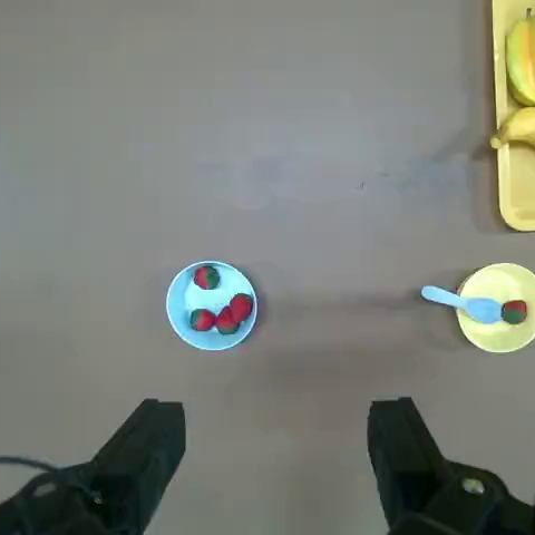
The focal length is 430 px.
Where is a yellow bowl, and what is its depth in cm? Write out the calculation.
Location: (506, 283)
Edge pixels: (502, 263), (502, 352)
Size in the image = 352 - 263 = 89 px
Physical size ≈ 11.8 cm
Depth = focal length * physical size / size in the image = 430 * 11.8 / 89 = 57.0 cm
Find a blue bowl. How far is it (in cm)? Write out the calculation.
Location: (186, 295)
Edge pixels: (211, 261), (211, 349)
Size in the image = 349 - 261 = 88 px
Physical size ≈ 11.9 cm
Depth = focal length * physical size / size in the image = 430 * 11.9 / 88 = 58.1 cm
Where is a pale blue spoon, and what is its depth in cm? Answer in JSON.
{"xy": [486, 311], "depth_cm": 57.4}
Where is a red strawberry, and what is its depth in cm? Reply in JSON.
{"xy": [241, 303], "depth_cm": 57.8}
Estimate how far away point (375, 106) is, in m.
0.578
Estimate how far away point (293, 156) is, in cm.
58.7
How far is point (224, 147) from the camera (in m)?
0.586
